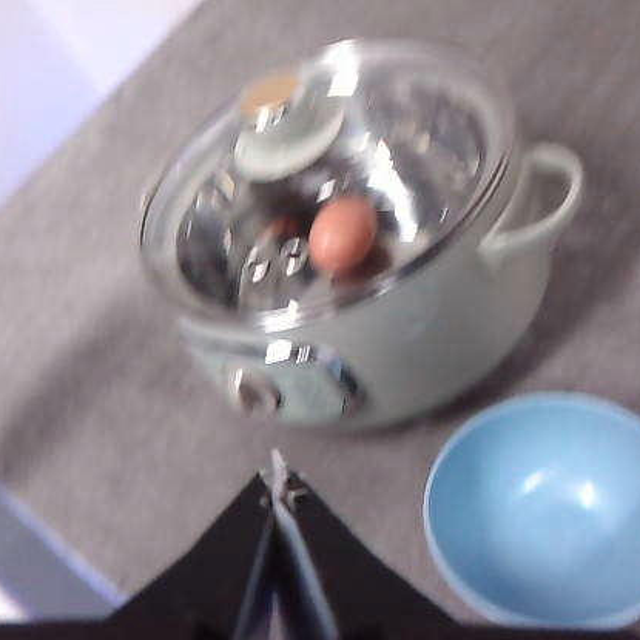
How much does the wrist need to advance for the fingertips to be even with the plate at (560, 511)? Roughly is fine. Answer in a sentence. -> Counting only the direction the gripper points, the plate at (560, 511) is ahead of the jaw tips by 8 in.
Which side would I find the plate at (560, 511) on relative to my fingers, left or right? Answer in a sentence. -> To reach the plate at (560, 511), the hand has to go right.
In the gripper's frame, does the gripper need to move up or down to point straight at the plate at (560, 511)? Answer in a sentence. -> In the gripper's own frame, the vertical direction toward the plate at (560, 511) is down.
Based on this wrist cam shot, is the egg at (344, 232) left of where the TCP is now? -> no
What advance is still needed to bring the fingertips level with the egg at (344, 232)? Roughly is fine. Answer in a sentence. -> The axial distance from the jaws to the egg at (344, 232) is 13 in.
